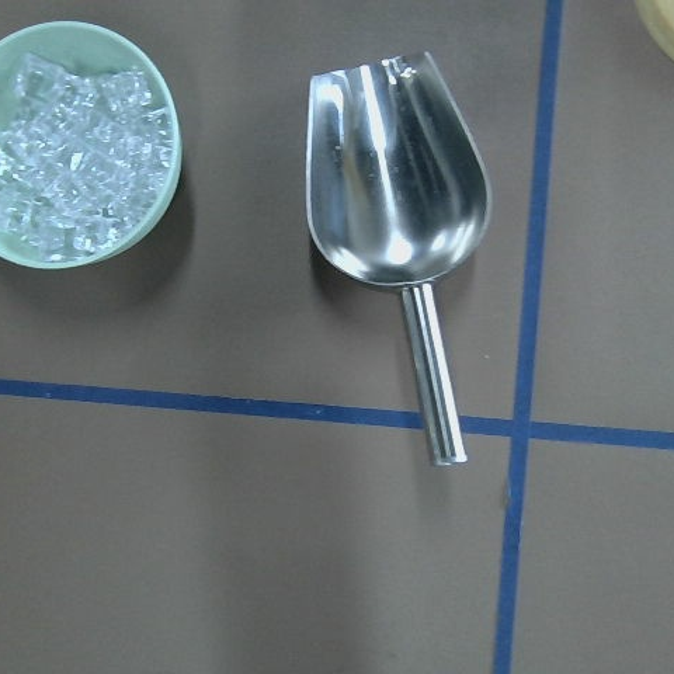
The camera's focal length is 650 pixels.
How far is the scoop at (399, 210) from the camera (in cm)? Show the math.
True size ≈ 23.5 cm
Opposite edges: (378, 62), (435, 463)
Size in pixels = sqrt((435 - 378)^2 + (463 - 62)^2) = 405 px
Distance = focal length * true size / size in pixels = 650 * 23.5 / 405 = 37.7 cm
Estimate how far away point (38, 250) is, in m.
0.371
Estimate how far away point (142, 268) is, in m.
0.403
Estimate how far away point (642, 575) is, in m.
0.370
